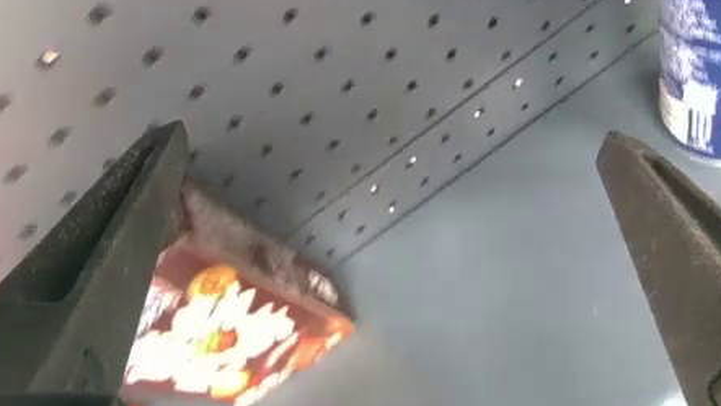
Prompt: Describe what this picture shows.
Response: Two dark gripper jaws are spread over a grey shelf with a perforated panel, with a reddish-brown package with a bright printed front near the left jaw and part of a blue and white container at the upper right.

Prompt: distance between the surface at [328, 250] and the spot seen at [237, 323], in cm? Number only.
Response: 9.0

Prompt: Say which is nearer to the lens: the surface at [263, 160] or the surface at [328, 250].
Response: surface at [263, 160]

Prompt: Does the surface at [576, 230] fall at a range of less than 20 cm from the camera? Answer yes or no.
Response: No.

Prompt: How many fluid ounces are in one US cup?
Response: 8 fluid ounces

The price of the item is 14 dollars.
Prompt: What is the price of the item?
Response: The item costs 14 dollars.

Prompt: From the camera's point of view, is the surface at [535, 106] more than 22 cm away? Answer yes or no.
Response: Yes.

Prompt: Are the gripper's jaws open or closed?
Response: Open

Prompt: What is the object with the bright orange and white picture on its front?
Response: A box or packet

